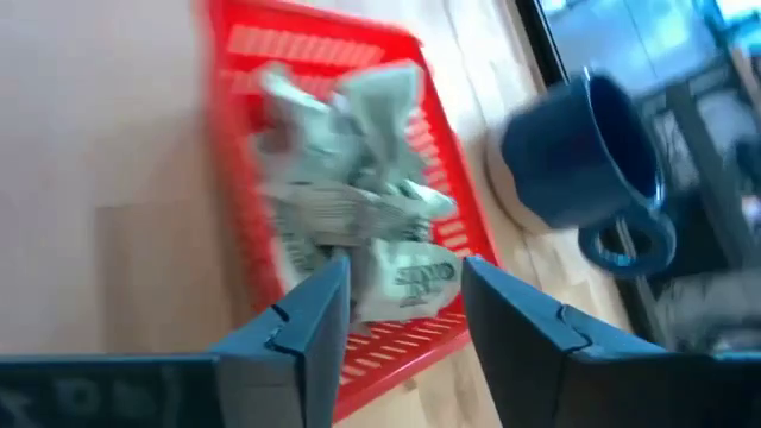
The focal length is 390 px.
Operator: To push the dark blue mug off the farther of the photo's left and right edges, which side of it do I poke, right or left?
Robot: right
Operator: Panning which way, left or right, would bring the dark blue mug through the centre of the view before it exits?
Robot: right
